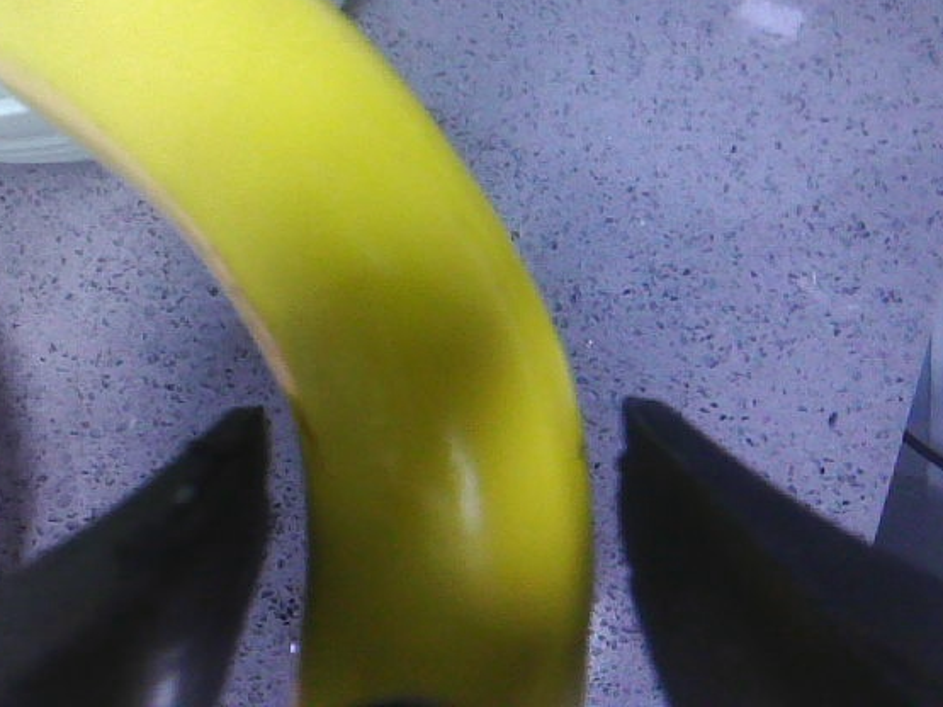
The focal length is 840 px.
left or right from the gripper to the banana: Left
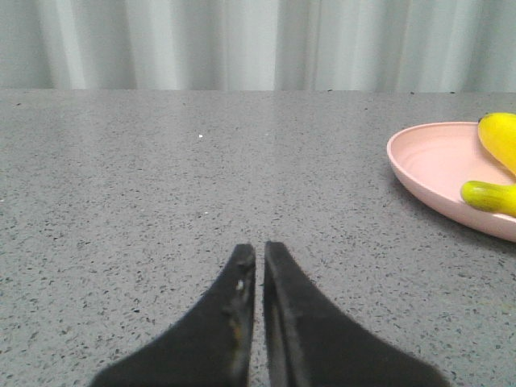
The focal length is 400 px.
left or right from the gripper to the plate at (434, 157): Right
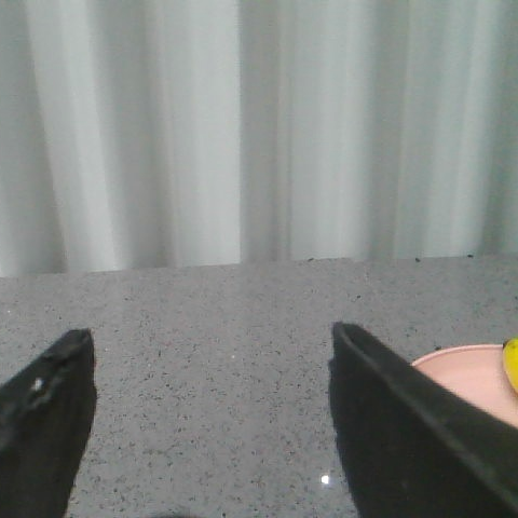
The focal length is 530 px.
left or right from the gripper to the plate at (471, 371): Right
